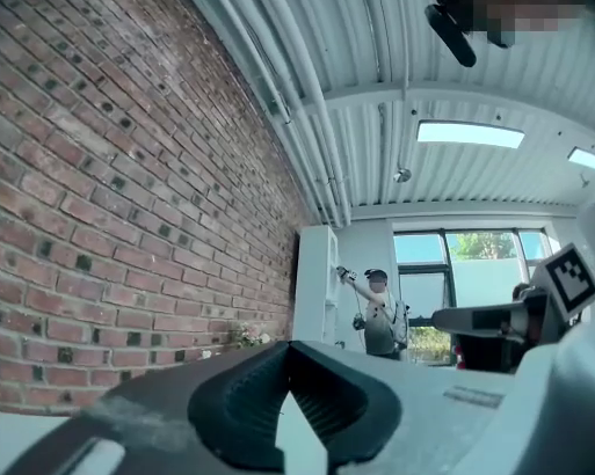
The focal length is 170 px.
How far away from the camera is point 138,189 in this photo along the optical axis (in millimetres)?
397

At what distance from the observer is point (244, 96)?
0.967 meters

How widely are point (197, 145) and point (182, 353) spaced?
2.682 ft

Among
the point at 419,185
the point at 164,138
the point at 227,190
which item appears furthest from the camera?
the point at 419,185

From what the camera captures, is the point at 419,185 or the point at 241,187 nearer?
the point at 241,187

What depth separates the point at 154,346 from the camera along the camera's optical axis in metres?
0.376

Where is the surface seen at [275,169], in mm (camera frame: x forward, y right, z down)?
(1340, -169, -542)

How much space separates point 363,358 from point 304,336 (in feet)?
4.293

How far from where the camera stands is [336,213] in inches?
97.80

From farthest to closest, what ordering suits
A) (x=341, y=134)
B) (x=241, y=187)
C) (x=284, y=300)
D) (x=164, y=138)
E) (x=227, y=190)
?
(x=341, y=134)
(x=284, y=300)
(x=241, y=187)
(x=227, y=190)
(x=164, y=138)

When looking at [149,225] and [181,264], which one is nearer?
[149,225]

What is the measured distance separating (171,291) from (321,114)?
1.466 m

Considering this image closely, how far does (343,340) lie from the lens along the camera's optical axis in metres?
1.952

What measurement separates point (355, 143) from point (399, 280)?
2068 mm

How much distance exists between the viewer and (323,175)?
5.885 feet

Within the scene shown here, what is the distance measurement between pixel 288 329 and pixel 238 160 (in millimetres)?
1290

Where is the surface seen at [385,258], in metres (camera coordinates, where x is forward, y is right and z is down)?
(2.450, 1.310, 0.303)

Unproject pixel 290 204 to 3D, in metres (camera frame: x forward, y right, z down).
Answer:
(1.604, -0.062, -0.307)

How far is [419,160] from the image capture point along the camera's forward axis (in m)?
1.879

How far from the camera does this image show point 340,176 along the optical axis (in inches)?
71.61

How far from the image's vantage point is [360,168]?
218.6 cm

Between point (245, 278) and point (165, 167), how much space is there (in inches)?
24.62

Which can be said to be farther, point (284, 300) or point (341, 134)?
point (341, 134)
